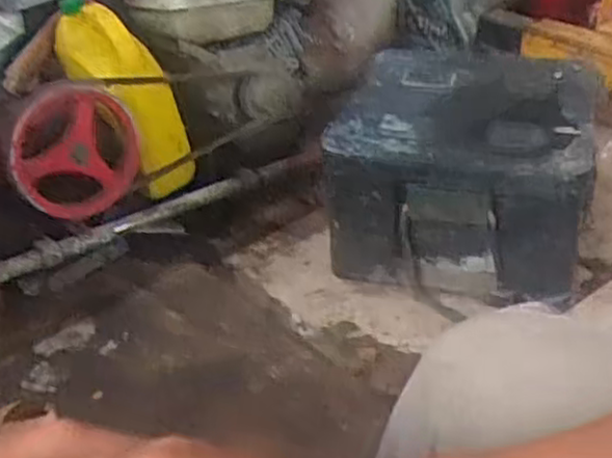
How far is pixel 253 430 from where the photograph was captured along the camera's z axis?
888mm

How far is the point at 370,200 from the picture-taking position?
44.60 inches

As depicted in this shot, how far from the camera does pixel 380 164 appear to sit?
108.7cm

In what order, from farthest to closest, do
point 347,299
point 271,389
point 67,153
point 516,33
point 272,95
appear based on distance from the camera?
point 516,33, point 272,95, point 347,299, point 67,153, point 271,389

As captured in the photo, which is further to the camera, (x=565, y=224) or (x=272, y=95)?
(x=272, y=95)

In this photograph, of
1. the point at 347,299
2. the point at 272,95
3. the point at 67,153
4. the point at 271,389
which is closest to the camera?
the point at 271,389

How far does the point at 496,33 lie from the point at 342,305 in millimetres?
775

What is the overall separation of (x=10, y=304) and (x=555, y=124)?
81.9 cm

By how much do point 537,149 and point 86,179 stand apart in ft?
2.03

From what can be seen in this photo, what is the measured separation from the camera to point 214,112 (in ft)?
4.10

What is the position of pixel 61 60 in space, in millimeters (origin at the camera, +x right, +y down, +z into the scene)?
(-355, -245, 1166)

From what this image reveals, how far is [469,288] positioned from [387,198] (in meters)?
0.20

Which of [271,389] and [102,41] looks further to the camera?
[102,41]

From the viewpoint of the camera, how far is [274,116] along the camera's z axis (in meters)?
1.35

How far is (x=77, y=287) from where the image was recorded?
3.927 feet

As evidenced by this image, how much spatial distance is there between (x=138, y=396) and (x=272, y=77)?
56.8 cm

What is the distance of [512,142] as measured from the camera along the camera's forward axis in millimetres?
1080

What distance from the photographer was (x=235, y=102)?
4.169 feet

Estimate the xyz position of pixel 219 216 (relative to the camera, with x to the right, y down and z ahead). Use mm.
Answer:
(-139, -20, 1279)

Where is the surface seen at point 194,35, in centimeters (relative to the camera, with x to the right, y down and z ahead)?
(-17.3, -30.0, 124.5)

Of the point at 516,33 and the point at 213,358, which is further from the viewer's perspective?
the point at 516,33

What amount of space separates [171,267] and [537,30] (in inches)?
34.59

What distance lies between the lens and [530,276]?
1165 mm
